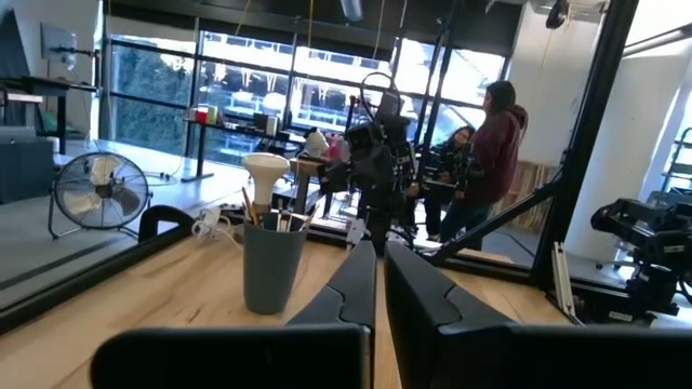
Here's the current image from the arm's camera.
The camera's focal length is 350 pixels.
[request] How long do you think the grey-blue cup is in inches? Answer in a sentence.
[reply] The length of the grey-blue cup is about 5.3 inches.
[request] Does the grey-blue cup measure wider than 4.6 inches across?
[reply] No
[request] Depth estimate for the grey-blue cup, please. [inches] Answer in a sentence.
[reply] Along the camera's viewing axis, the grey-blue cup is 17.1 inches out.
